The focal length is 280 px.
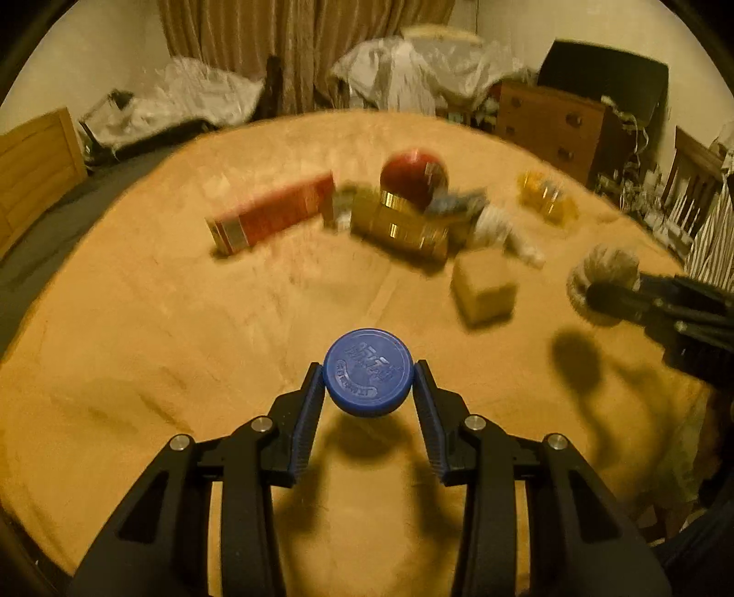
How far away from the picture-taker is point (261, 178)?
41.4 centimetres

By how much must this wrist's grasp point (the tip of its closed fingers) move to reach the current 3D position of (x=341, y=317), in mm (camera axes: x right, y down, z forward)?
(-21, -25, 63)

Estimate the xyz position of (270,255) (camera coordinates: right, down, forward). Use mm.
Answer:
(-93, -44, 244)

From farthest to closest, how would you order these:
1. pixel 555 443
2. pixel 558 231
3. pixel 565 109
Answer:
pixel 565 109 → pixel 558 231 → pixel 555 443

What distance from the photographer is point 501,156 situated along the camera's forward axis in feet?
1.844

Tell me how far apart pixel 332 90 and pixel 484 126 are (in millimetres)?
1222

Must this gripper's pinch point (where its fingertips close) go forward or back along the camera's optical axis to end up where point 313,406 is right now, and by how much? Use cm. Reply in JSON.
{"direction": "back", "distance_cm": 3.5}

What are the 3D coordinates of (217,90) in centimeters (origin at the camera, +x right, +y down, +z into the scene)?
(-110.2, -151.3, 133.8)

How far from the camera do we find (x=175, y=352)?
6.43 inches

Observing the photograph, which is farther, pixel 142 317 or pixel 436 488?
pixel 142 317

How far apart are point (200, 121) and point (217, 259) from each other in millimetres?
1591

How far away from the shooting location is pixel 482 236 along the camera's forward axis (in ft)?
0.781

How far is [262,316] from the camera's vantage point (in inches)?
7.57

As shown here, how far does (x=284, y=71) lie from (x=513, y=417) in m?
2.490

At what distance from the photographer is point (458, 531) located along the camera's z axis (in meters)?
0.097

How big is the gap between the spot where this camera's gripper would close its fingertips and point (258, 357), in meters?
0.081

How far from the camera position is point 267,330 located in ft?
0.600

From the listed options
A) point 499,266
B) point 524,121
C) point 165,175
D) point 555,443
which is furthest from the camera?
point 524,121

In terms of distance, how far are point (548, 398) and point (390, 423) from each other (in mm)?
102

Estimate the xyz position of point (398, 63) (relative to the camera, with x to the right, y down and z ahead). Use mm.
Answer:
(175, -1576, 1344)

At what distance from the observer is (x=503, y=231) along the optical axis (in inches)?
9.44

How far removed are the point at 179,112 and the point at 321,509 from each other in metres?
2.015

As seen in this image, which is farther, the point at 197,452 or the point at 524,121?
the point at 524,121

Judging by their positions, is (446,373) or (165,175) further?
(165,175)

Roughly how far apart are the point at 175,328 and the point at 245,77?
2332 mm

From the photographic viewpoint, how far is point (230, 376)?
155 mm

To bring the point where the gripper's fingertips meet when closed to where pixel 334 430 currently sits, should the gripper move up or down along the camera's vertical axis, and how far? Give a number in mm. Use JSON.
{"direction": "down", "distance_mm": 31}
